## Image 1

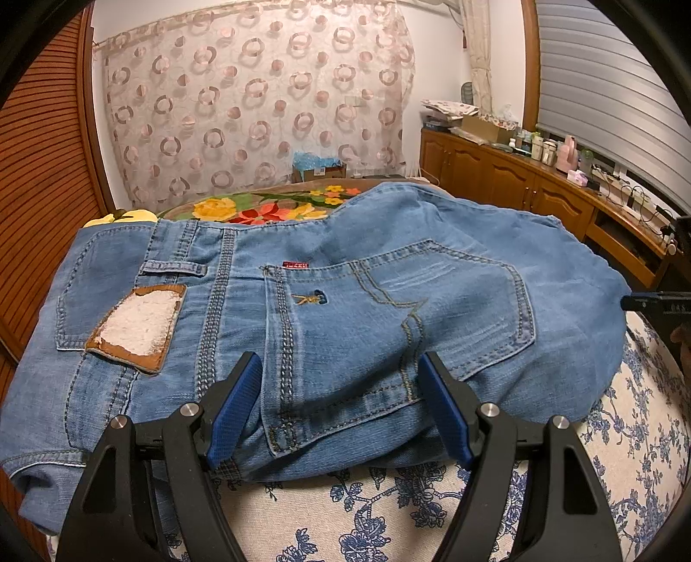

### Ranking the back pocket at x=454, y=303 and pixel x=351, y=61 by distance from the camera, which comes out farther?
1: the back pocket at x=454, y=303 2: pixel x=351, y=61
2

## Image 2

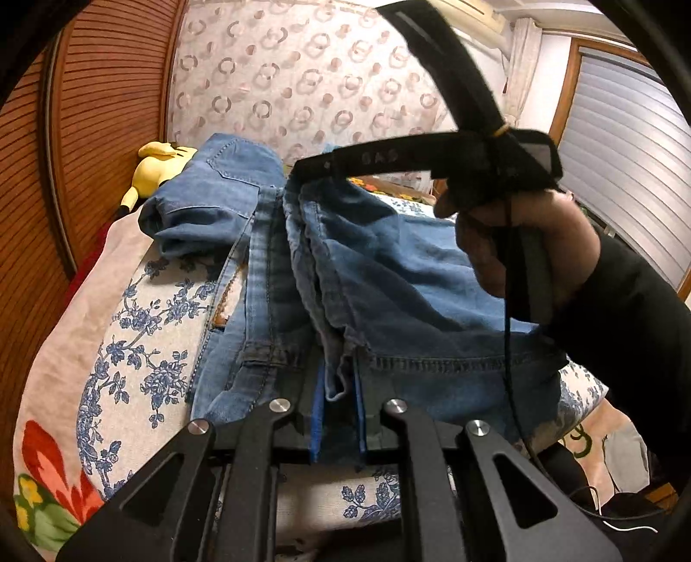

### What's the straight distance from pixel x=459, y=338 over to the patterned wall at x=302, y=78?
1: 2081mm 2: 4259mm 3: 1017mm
1

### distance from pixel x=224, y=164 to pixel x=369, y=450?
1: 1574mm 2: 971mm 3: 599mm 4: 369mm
4

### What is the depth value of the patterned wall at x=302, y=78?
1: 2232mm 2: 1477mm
2

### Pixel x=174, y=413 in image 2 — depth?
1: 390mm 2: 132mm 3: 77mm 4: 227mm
2

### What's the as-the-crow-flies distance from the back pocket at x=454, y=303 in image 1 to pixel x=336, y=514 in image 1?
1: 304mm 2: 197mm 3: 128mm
3

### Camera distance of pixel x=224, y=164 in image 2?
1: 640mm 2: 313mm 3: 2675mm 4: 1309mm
2

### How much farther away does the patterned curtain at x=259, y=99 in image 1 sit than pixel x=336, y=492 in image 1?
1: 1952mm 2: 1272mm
2

